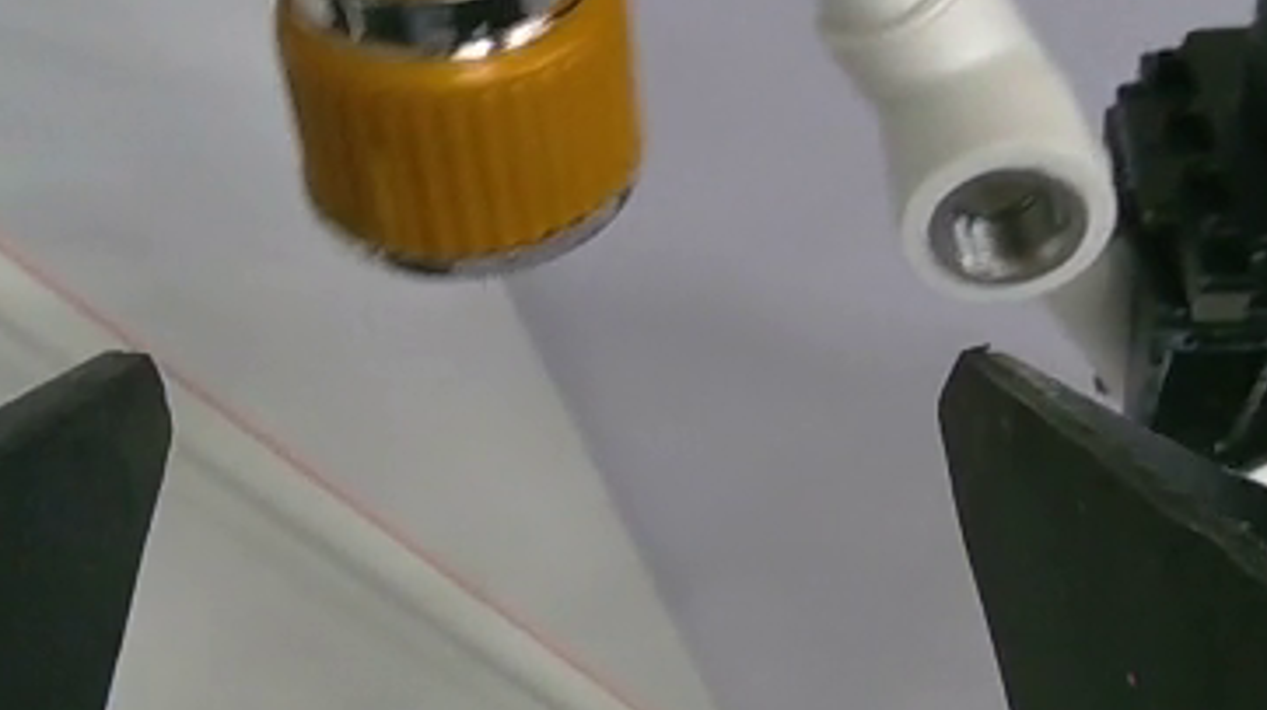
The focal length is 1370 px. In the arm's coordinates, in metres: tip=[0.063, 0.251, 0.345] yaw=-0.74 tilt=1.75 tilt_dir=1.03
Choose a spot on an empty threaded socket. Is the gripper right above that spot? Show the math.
Empty threaded socket: at (1006, 222)
Where the gripper would land: below the picture
Offset right in the picture ≈ 0.094 m
Offset up in the picture ≈ 0.098 m
Picture right, in the arm's axes = (cos(yaw), sin(yaw)) = (cos(-0.74), sin(-0.74)) = (0.738, -0.674)
Picture up, in the arm's axes = (-sin(yaw), cos(yaw)) = (0.674, 0.738)
Move = offset right · picture right + offset up · picture up = 0.094 · (0.738, -0.674) + 0.098 · (0.674, 0.738) = (0.135, 0.009) m
Target = tip + move = (0.063, 0.251) + (0.135, 0.009) = (0.198, 0.260) m
Length of the move = √(0.135² + 0.009²) = 0.135 m
Lined up (within 0.02 m)? 0.135 ≥ 0.02, so no
